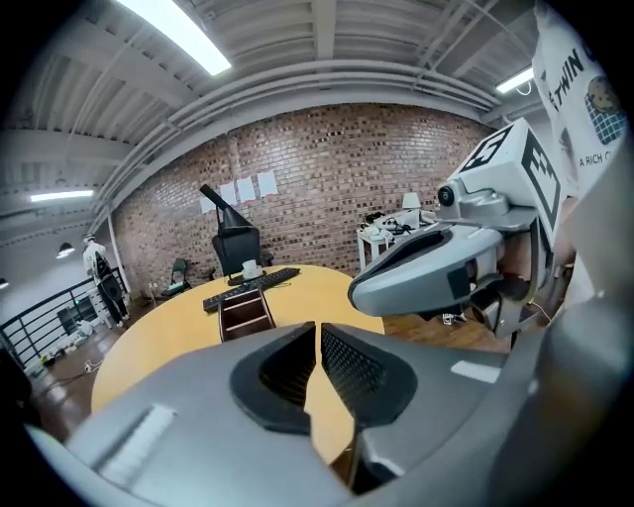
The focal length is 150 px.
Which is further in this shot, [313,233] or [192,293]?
[313,233]

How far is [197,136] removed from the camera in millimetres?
1505

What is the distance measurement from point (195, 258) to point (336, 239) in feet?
7.217

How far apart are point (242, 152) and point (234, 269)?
1492mm

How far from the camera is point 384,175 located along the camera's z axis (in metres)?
1.662

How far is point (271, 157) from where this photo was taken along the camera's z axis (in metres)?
1.640

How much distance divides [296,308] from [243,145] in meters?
2.143

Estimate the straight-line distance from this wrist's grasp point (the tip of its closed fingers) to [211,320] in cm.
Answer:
51.2

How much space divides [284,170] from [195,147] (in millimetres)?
1489

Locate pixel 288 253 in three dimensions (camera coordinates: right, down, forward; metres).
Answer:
(-0.370, 0.014, 1.938)

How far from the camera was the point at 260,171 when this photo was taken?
168.2cm

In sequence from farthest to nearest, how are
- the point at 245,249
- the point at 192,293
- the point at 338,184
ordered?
the point at 338,184, the point at 245,249, the point at 192,293

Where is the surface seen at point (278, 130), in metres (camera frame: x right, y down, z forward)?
(-0.480, -1.538, 1.546)

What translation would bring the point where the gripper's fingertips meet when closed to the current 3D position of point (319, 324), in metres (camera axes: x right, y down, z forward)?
(-0.002, 0.133, 0.251)

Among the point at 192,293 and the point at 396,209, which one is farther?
the point at 396,209

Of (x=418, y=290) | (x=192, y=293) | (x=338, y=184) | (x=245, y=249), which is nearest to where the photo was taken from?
(x=418, y=290)

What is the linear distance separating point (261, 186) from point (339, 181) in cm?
97.4

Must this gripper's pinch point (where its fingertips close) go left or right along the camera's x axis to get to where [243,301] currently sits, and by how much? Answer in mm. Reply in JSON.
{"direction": "left", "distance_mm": 190}

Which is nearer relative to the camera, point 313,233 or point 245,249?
point 245,249

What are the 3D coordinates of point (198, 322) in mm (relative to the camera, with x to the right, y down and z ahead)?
(-411, 245, 411)

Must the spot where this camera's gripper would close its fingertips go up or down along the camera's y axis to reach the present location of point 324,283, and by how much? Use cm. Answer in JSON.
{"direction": "down", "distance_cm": 7.4}

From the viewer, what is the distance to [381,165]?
5.354 feet

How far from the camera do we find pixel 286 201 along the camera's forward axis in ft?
5.827

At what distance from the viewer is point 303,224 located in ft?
6.044

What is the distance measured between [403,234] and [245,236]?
5.197 feet

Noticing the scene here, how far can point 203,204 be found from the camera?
1.784 meters

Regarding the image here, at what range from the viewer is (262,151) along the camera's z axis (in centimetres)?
161.5
